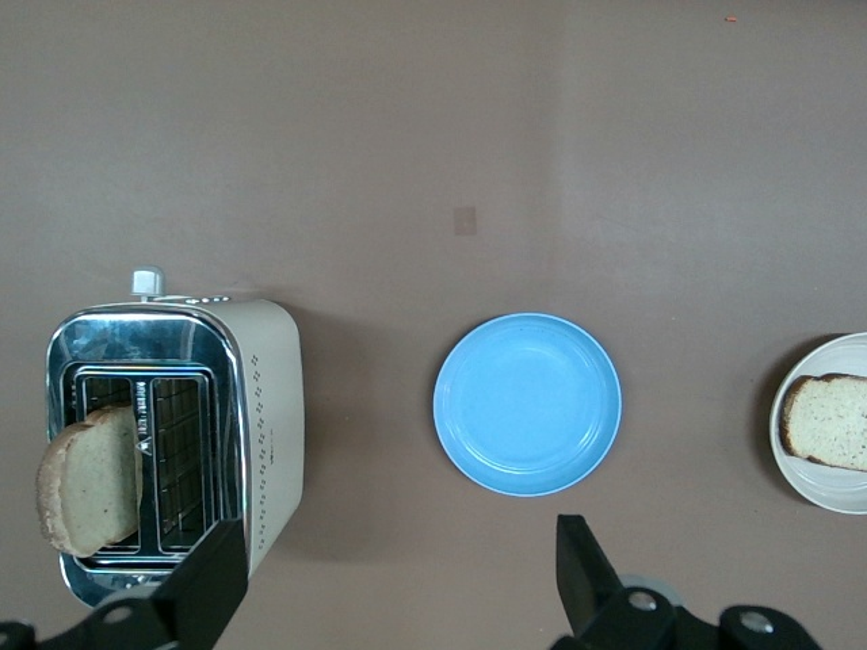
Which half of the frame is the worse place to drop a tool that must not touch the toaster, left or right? left
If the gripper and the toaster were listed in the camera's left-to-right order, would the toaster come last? no
